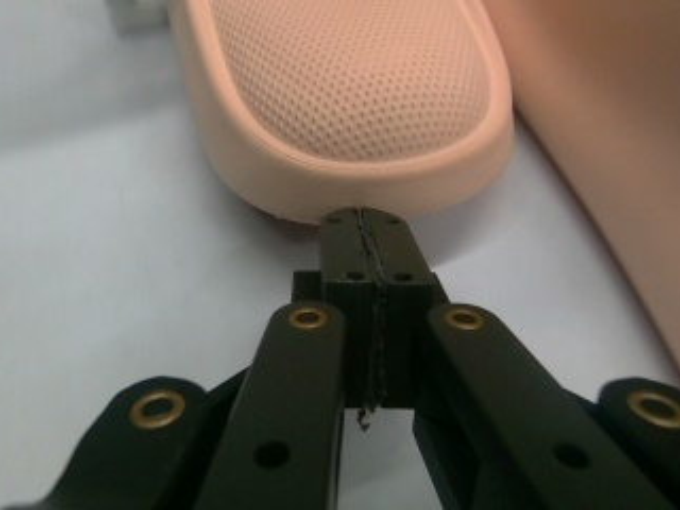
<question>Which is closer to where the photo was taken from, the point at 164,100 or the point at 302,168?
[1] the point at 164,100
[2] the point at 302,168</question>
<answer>[2] the point at 302,168</answer>
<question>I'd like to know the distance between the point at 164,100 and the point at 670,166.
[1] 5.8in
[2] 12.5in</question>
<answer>[1] 5.8in</answer>
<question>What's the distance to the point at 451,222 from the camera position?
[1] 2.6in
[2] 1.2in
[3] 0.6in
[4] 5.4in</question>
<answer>[4] 5.4in</answer>
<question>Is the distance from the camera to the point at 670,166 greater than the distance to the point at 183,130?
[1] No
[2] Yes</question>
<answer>[1] No</answer>
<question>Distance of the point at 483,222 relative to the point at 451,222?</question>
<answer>0.4in</answer>
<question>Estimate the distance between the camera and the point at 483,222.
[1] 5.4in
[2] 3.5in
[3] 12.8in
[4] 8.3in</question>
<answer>[1] 5.4in</answer>
